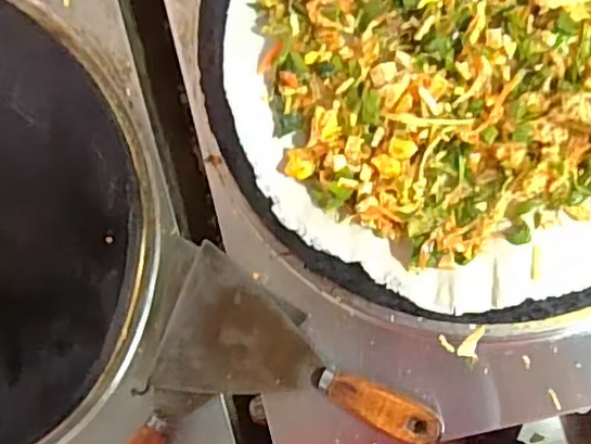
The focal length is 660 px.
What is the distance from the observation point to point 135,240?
508 mm

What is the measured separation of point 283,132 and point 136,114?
0.136 metres

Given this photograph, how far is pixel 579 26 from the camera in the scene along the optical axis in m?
0.424

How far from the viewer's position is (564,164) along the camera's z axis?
0.411 metres

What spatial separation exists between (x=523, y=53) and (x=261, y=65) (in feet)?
0.571

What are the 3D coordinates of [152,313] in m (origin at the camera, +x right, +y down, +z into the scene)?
(-0.107, 0.073, 0.506)

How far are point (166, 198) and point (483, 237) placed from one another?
0.242m

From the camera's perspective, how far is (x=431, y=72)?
44.6cm

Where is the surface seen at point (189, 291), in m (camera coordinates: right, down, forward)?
(-0.077, 0.055, 0.498)

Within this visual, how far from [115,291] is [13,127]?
14.4cm

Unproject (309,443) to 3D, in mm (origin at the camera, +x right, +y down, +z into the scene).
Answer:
(11, 165, 468)

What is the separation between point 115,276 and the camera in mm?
495

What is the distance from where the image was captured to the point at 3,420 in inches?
20.16

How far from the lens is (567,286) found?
0.424 m

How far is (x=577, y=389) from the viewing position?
1.438 feet

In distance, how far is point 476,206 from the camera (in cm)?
43.5
